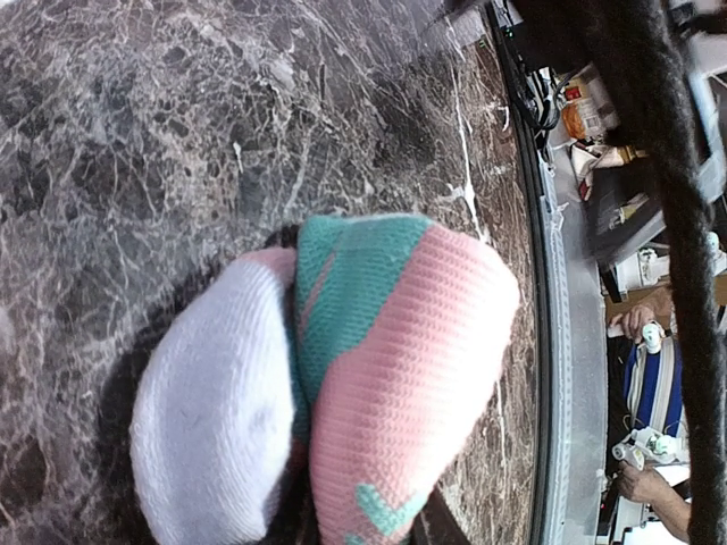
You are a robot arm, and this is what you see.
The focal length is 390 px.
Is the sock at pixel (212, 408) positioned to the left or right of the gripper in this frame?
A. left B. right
A
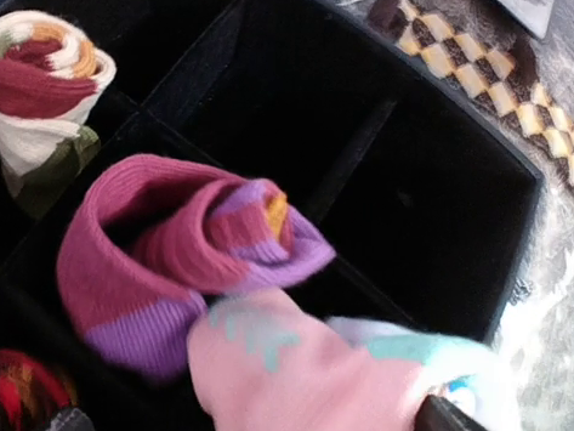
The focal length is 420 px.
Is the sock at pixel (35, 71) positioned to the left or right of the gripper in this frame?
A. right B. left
B
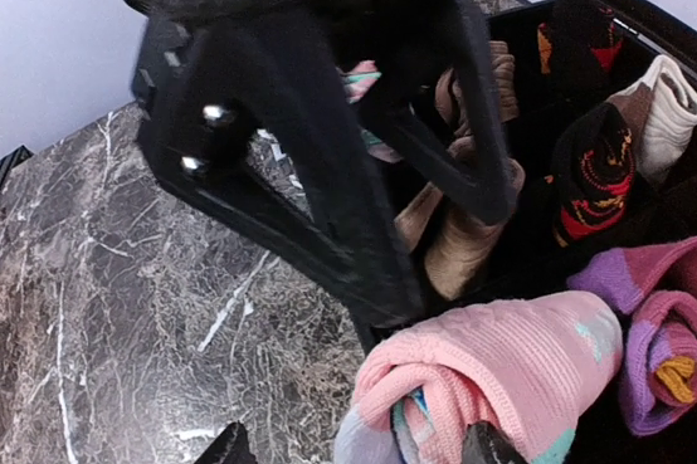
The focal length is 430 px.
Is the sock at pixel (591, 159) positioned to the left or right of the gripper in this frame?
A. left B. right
B
